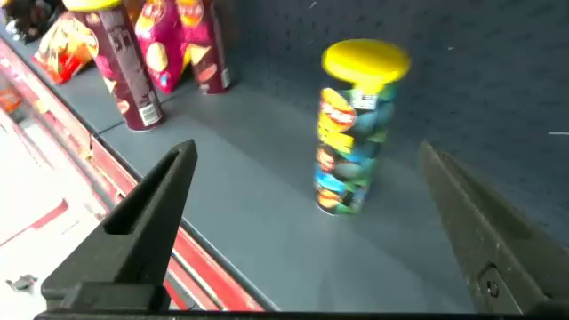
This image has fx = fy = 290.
range to the spot at pixel (369,27) (cm): 39.6
the spot at pixel (328,284) camera distance (cm): 32.0
distance camera to the spot at pixel (148,33) (cm): 55.9
